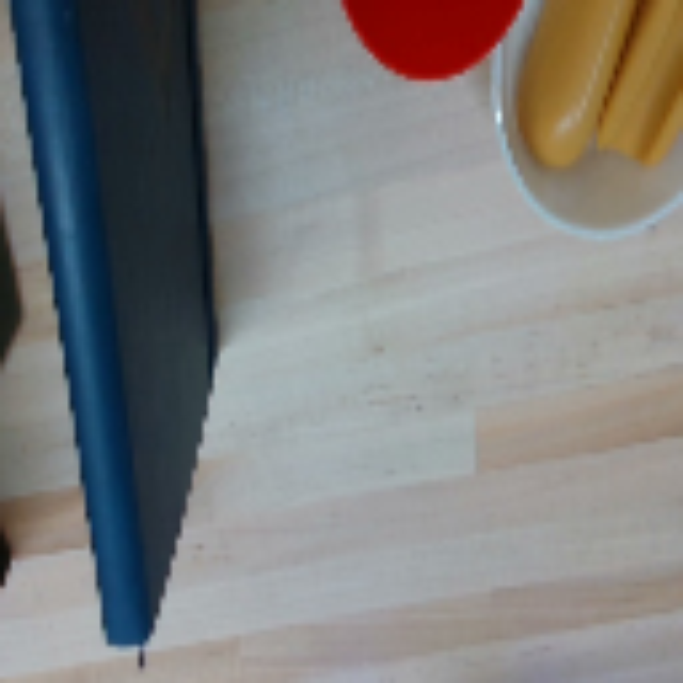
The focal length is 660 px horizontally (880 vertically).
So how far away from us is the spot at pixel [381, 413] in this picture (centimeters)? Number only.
38.9

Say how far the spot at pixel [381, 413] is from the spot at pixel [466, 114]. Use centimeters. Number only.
13.7

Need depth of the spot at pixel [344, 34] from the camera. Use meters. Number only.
0.314

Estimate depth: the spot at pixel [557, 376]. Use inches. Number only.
15.0

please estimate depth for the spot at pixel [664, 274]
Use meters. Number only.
0.359

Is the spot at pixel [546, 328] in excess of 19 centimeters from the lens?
yes

